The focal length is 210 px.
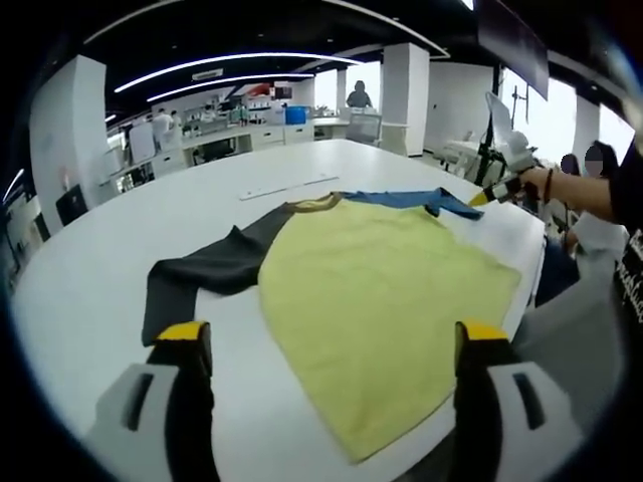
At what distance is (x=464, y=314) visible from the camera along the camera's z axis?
0.222 metres

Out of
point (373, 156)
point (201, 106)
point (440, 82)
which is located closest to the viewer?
point (373, 156)

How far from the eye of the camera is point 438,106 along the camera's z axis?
391.9 cm

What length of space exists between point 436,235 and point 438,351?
23.8 centimetres

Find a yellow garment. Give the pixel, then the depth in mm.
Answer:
[382,301], 250 mm

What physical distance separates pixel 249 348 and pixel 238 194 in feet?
1.441

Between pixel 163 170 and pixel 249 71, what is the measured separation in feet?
18.218

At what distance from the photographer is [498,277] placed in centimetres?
26.9

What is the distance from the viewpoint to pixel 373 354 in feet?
0.627

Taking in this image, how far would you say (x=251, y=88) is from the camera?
17.394ft

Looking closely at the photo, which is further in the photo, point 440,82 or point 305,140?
point 440,82

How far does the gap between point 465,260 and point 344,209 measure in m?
0.261

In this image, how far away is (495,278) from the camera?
26.8cm

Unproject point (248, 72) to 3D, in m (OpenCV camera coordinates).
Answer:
(-2.576, -5.125, 4.842)

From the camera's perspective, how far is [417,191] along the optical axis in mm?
542

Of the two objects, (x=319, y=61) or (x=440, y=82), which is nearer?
(x=440, y=82)

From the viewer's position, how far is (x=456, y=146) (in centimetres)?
191.4

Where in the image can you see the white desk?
(121, 251)

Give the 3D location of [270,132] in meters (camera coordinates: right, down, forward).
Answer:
(-0.686, -1.190, 2.166)
